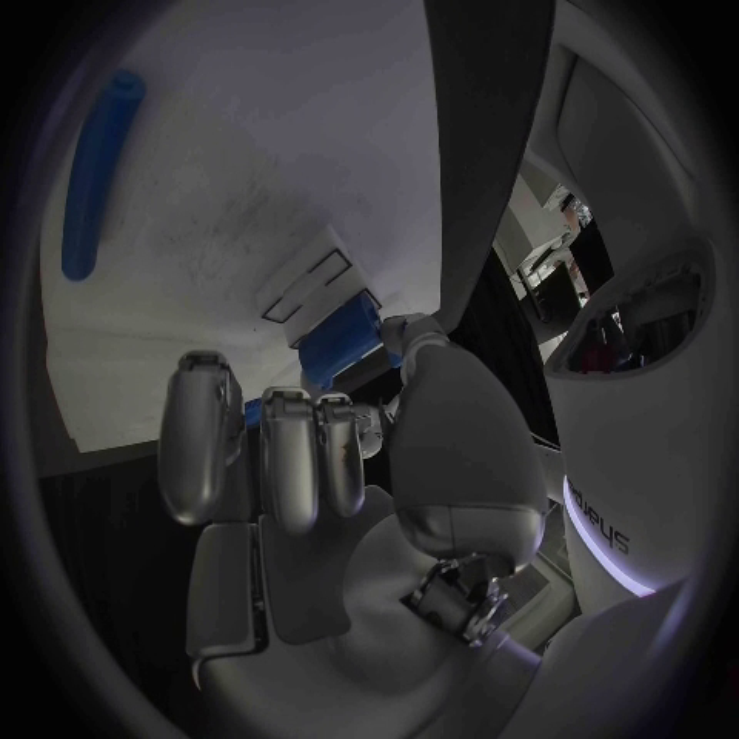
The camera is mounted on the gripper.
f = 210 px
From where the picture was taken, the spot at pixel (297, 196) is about 73 millimetres away.
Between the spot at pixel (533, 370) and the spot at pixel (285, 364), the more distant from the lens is the spot at pixel (533, 370).
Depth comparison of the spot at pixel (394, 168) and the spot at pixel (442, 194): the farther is the spot at pixel (442, 194).
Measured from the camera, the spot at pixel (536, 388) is 1118 millimetres away.
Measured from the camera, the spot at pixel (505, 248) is 1134 millimetres away.
